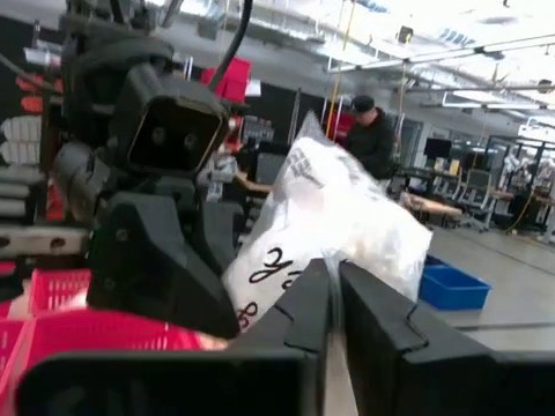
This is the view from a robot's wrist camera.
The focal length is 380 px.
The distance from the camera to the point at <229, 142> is 231 centimetres.
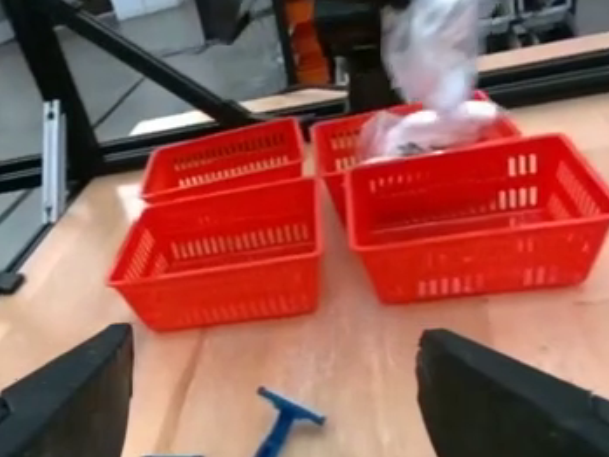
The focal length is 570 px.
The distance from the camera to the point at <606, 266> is 39 centimetres.
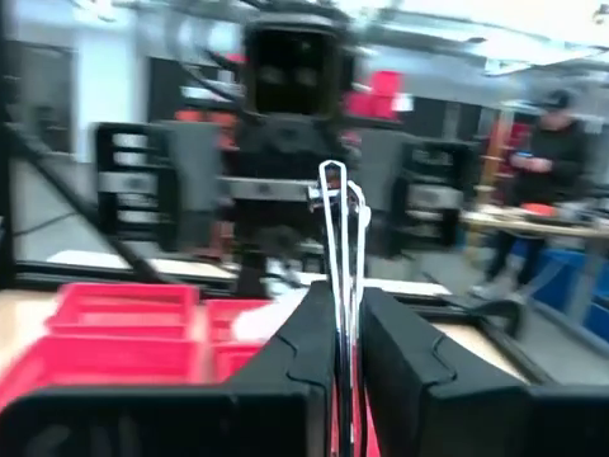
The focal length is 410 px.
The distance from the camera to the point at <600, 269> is 283 centimetres.
